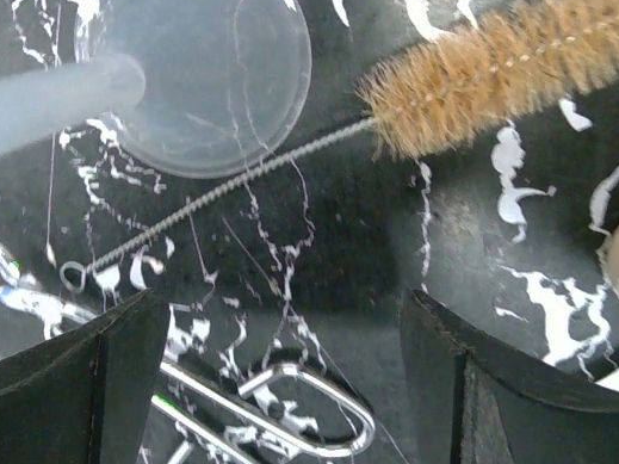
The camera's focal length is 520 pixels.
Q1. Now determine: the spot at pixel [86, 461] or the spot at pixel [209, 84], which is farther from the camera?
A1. the spot at pixel [209, 84]

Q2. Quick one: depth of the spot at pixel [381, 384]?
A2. approx. 176 mm

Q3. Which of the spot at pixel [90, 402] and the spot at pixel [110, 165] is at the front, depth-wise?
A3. the spot at pixel [90, 402]

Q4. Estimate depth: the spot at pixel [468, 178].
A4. approx. 148 mm

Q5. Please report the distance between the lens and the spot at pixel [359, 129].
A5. approx. 144 mm

